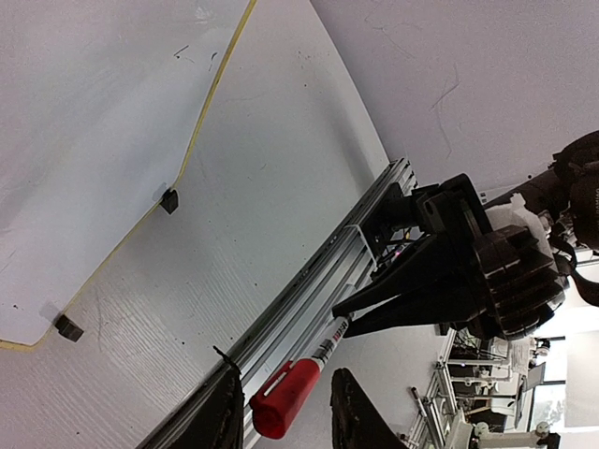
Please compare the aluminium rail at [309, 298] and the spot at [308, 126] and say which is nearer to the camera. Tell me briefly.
The aluminium rail at [309, 298].
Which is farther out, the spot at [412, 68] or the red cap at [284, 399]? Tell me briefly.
The spot at [412, 68] is farther.
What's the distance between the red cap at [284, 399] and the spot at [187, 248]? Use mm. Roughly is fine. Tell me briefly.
About 264 mm, straight-line.
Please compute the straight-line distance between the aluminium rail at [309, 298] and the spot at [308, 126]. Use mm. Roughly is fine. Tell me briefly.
It comes to 277 mm.
